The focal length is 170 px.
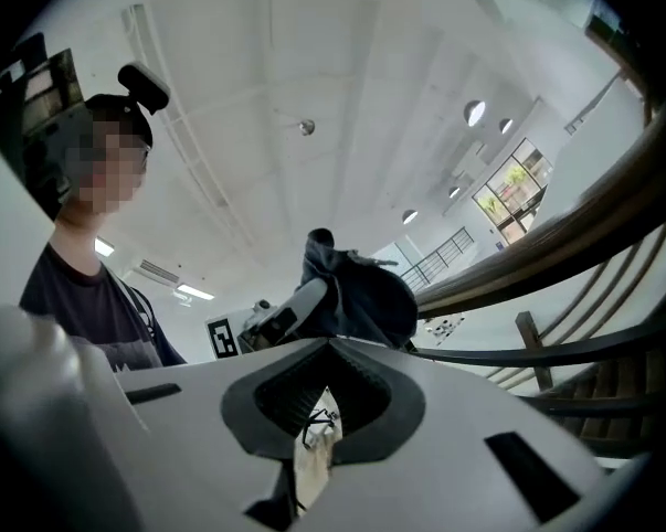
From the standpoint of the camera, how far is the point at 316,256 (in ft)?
0.61

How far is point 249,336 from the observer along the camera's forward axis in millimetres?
186

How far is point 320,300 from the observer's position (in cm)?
18.8

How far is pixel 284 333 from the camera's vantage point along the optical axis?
0.19m

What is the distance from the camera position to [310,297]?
18.8cm
